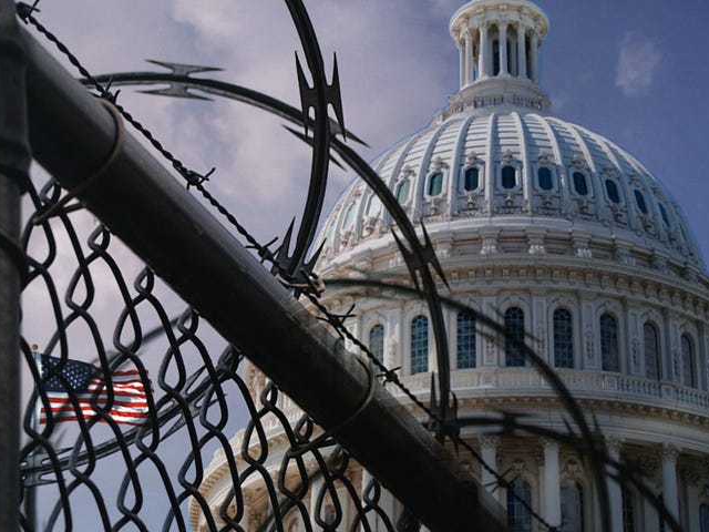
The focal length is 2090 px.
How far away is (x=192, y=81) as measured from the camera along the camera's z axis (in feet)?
11.0

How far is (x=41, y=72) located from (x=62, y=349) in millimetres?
486

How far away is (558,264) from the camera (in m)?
75.5

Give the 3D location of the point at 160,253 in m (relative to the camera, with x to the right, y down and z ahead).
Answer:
(-0.27, -0.02, 2.96)

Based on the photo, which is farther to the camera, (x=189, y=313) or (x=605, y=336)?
(x=605, y=336)

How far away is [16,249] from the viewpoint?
7.86 feet

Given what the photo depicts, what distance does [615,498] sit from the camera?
68530mm

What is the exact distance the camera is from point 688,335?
7742cm

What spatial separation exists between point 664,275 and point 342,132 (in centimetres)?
7460

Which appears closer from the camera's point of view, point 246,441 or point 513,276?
point 246,441

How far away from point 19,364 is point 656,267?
77039mm

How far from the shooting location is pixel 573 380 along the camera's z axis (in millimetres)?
72291

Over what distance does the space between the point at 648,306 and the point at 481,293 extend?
6.47 metres

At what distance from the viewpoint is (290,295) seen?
320cm

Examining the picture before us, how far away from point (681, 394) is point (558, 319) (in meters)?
5.21

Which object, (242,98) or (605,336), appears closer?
(242,98)

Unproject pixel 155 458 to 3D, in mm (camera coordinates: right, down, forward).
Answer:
(-297, 288, 3131)

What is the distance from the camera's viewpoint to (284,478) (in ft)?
11.9

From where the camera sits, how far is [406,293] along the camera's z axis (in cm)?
295

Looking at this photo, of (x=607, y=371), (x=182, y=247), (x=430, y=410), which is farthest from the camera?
(x=607, y=371)

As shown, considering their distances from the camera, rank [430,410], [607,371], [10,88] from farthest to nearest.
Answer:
[607,371] → [430,410] → [10,88]

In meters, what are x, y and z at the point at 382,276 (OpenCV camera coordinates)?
(0.05, 0.02, 3.56)

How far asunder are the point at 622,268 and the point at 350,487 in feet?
240
